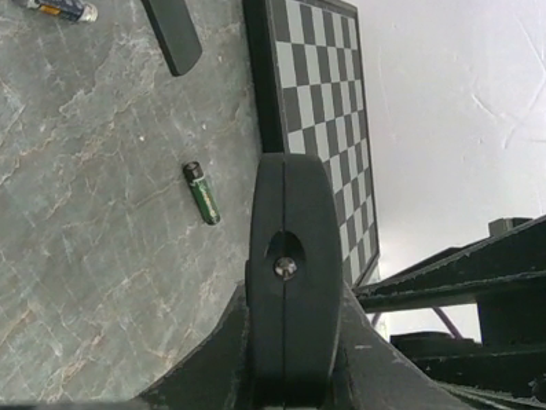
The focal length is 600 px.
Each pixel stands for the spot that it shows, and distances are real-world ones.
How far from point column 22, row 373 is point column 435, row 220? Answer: 0.628 m
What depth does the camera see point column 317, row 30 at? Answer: 0.562 m
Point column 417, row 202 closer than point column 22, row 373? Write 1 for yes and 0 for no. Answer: 0
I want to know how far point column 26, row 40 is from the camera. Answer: 0.250 m
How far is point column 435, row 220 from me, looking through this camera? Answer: 0.779 m
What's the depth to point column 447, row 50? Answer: 0.717 m
